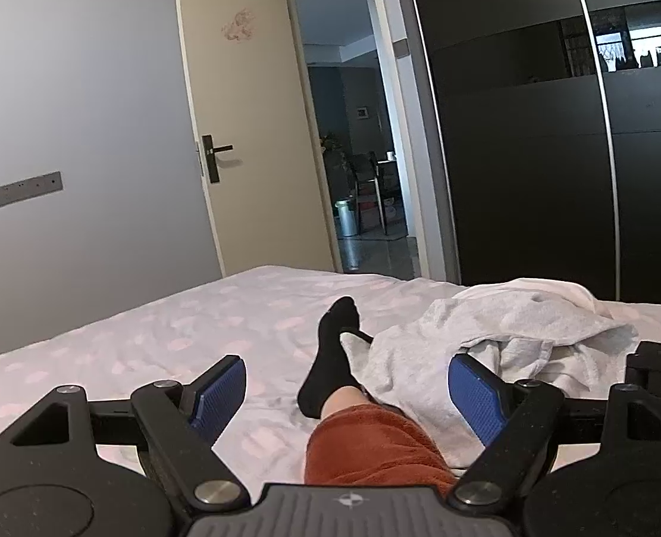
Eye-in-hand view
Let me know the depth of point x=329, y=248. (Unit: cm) ~270.2 centimetres.
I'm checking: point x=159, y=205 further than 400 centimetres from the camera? No.
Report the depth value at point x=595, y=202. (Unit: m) ~1.499 metres.
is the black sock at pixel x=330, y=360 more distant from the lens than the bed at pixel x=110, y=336 No.
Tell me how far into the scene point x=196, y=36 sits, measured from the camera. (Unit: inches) ~81.1 inches.
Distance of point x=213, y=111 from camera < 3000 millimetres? Yes.
